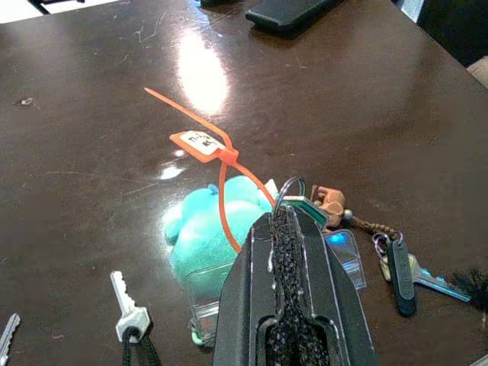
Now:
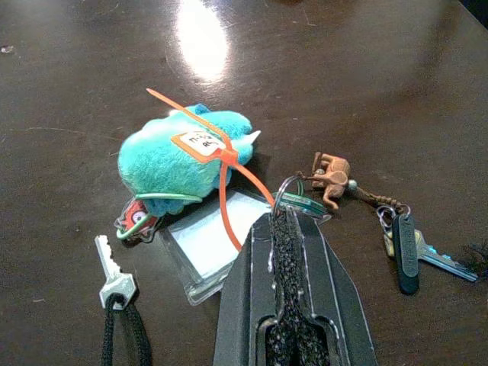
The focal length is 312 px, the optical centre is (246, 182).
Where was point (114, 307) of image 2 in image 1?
[130, 340]
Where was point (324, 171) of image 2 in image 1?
[321, 203]
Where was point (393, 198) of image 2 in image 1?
[387, 225]
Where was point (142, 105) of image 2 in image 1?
[151, 147]
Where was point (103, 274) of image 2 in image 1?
[118, 309]
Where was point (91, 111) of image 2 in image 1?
[103, 155]
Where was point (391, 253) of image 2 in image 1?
[388, 278]
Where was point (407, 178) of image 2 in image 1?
[399, 205]
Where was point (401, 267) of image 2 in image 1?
[398, 290]
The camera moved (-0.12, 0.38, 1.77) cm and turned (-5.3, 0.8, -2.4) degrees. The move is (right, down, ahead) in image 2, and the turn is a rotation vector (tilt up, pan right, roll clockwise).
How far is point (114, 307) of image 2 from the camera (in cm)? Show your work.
In image 1: (130, 340)
Lens distortion: small
Without the rotation = (130, 340) rotated by (5.3, -0.8, 2.4) degrees = (124, 301)
Disparity in x = 124 - 114 = 10 px
Pixels from centre = 124 - 246 = -122 px
Depth = (focal length * move right - pixels from centre * move ahead) / disparity = (312 * (-0.12) - (-122) * 1.77) / 10 = (-37.44 - (-215.94)) / 10 = 178.5 / 10 = 17.9 cm
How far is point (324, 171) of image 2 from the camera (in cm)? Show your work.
In image 1: (321, 203)
Lens distortion: small
Without the rotation = (321, 203) rotated by (5.3, -0.8, 2.4) degrees = (316, 177)
Disparity in x = 316 - 324 = -8 px, too small to triangulate
Depth by eye: about 21.7 cm
